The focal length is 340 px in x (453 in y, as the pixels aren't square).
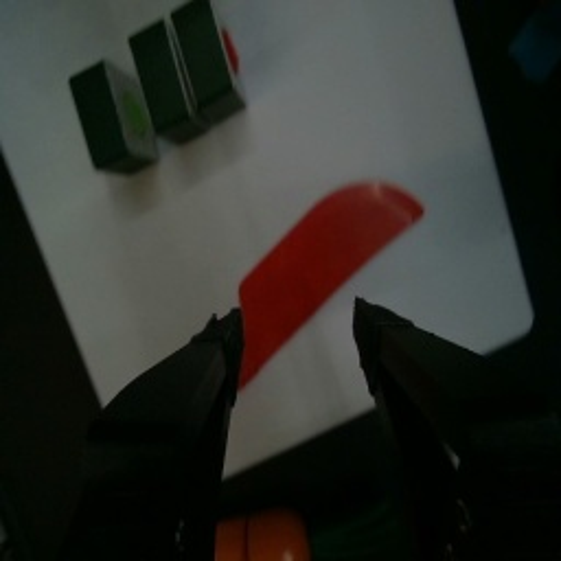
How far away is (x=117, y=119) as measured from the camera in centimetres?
16.9

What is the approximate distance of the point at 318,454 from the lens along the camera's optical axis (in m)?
0.220

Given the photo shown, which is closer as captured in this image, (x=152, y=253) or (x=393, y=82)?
(x=393, y=82)

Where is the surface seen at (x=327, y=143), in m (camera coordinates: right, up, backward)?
(0.025, 0.059, -0.195)

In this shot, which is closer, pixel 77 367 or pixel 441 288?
pixel 441 288

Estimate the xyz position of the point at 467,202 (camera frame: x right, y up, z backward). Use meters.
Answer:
(0.105, 0.033, -0.192)

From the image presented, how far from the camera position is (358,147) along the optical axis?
0.193 meters

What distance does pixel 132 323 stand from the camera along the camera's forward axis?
0.219m

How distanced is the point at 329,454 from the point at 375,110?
15.9cm

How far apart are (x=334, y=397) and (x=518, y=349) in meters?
0.111

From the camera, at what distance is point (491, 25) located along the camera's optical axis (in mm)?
181

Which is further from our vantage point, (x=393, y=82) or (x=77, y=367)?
(x=77, y=367)

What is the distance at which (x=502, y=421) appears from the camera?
0.071 metres

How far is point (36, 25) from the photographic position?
19.9cm

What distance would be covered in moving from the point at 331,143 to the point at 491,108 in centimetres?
8.8

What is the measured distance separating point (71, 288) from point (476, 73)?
26.0 cm

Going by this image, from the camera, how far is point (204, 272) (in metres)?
0.210
